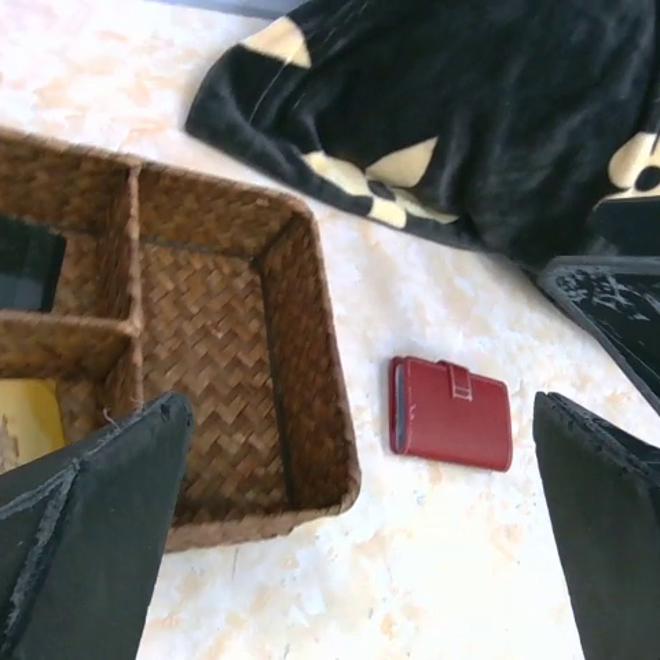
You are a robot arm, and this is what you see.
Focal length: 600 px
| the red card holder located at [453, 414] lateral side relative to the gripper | Right. |
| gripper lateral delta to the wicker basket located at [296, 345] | 3.9 centimetres to the left. |
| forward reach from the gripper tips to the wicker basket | 14.8 centimetres. |
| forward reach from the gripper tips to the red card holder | 15.7 centimetres. |
